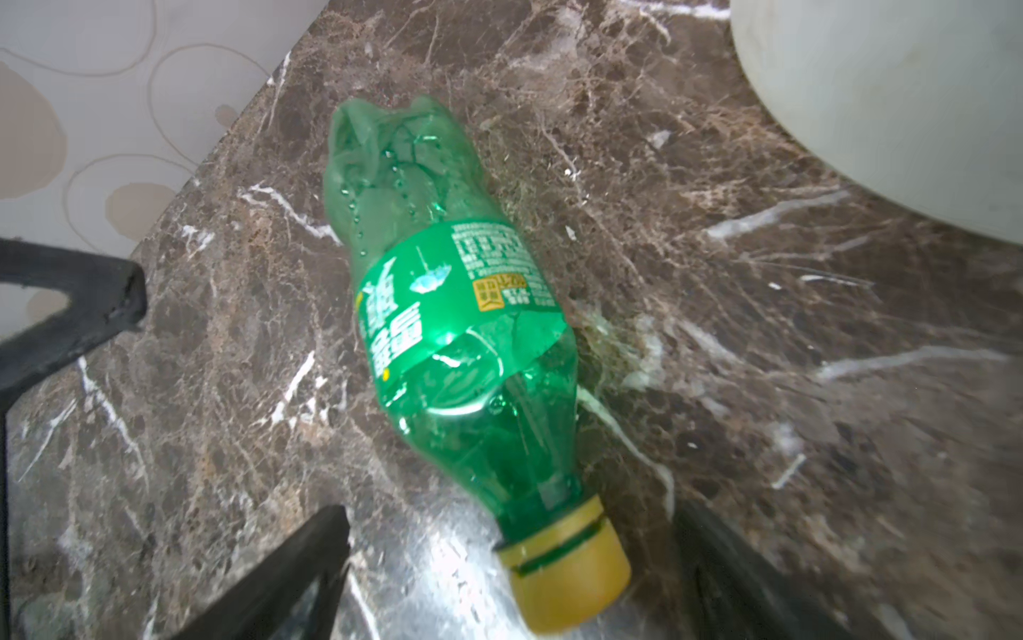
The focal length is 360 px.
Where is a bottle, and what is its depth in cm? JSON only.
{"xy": [463, 327], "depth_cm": 9.0}
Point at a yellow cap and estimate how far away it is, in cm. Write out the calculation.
Location: (566, 590)
Endpoints: (515, 600), (620, 541)
Size in the image = √((620 - 515)² + (600 - 541)²) = 120 px
Real size ≈ 2.9 cm
Depth = focal length · real size / size in the image = 360 · 2.9 / 120 = 8.7 cm
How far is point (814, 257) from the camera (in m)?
0.115
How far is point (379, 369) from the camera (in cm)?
9.9
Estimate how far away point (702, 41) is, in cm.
15.0
